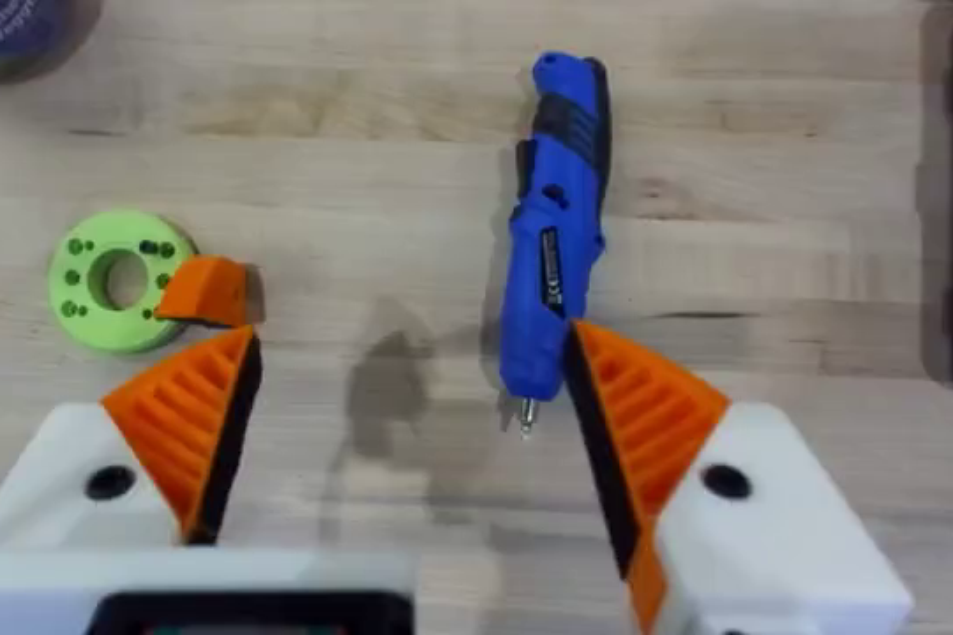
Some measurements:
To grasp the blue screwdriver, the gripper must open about 5.1 cm.
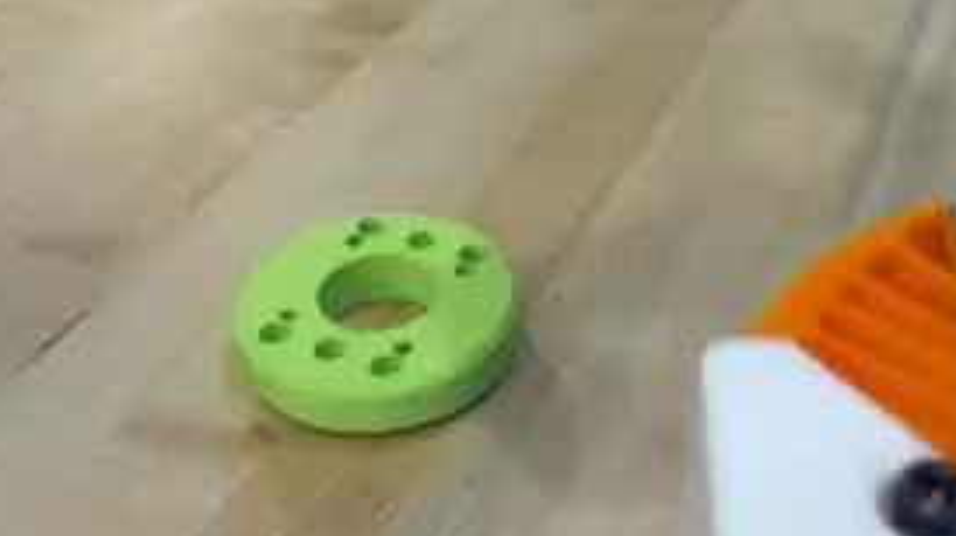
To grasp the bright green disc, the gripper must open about 8.5 cm.
